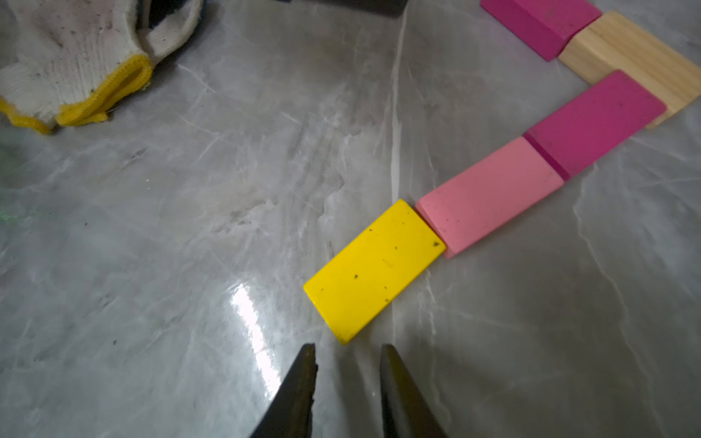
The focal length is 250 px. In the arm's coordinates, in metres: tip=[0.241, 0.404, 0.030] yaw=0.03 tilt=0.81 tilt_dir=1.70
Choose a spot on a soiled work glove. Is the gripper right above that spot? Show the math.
Soiled work glove: pixel (76, 57)
Where the gripper would land: (354, 351)
Offset right in the image ≈ -0.189 m
Offset up in the image ≈ 0.168 m
Image right, in the arm's axes = (cos(yaw), sin(yaw)) = (cos(0.03), sin(0.03)) = (1.000, 0.030)
Image up, in the arm's axes = (-sin(yaw), cos(yaw)) = (-0.030, 1.000)
Move = offset right × image right + offset up × image up = -0.189 × (1.000, 0.030) + 0.168 × (-0.030, 1.000) = (-0.194, 0.162) m
Target = tip + move = (0.241, 0.404) + (-0.194, 0.162) = (0.047, 0.566) m
Length of the move = √((-0.194)² + 0.162²) = 0.253 m
Lined up (within 0.02 m)? 0.253 ≥ 0.02, so no
